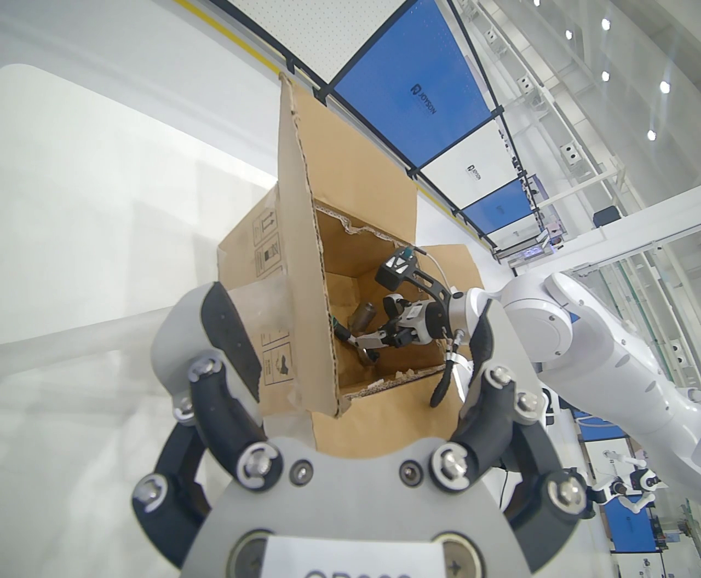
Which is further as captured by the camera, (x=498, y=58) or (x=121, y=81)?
(x=498, y=58)

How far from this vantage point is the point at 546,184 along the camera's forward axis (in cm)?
582.5

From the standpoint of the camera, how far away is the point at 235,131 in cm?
137.0

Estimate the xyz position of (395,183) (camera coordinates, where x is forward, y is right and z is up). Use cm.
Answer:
(45.2, 6.7, 18.3)

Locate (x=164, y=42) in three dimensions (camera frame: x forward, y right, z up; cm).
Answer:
(118.8, -96.7, 122.9)

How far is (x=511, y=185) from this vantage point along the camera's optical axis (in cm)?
376.2

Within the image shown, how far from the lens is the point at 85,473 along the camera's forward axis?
0.203m

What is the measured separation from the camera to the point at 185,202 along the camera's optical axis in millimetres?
362

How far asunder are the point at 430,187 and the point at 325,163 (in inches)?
140.75

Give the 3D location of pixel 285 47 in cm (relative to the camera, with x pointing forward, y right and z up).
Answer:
(179.1, -52.5, 174.1)

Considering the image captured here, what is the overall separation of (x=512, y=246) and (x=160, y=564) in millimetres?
6613

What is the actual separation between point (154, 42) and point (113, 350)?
1.708 m

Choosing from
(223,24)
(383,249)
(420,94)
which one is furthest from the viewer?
(420,94)

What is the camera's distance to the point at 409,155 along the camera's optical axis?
2961 mm

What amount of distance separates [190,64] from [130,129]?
4.762ft

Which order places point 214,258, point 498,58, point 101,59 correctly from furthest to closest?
point 498,58 → point 101,59 → point 214,258

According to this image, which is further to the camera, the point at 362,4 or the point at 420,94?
the point at 420,94

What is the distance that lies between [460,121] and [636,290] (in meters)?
7.340

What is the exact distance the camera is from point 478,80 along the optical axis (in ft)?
7.317

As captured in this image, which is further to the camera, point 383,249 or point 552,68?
point 552,68

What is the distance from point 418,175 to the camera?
3.277 m

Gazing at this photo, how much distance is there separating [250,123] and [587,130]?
25.259ft

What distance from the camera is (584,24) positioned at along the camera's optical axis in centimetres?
440.8
